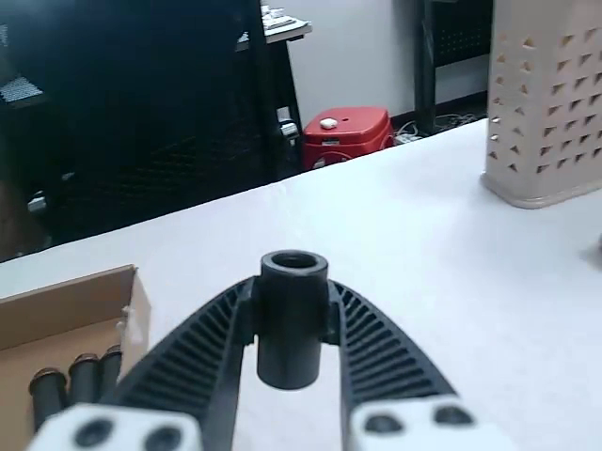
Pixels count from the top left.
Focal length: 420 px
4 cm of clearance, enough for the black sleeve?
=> Yes.
